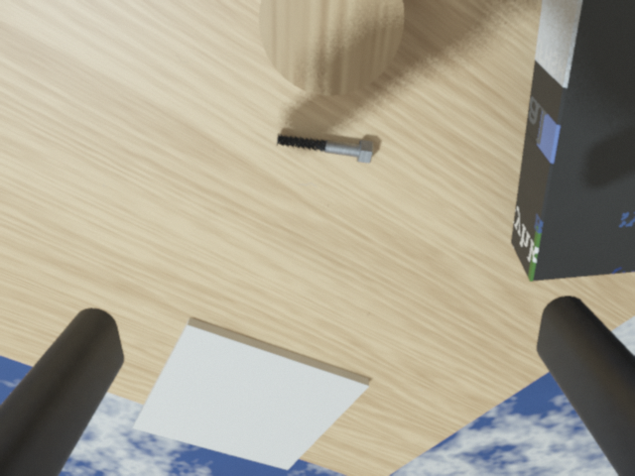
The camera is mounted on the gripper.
For the fingertips to be even with the bolt, the arm must advance 8.0 cm.
The sideways correction needed to align the end effector with the bolt is 0.2 cm to the right.
To line the gripper up with the tile at (245, 397), it needs to move 4.3 cm to the left.
The left-right offset of the surface at (250, 404) with respect to the end effector is 4.1 cm to the left.
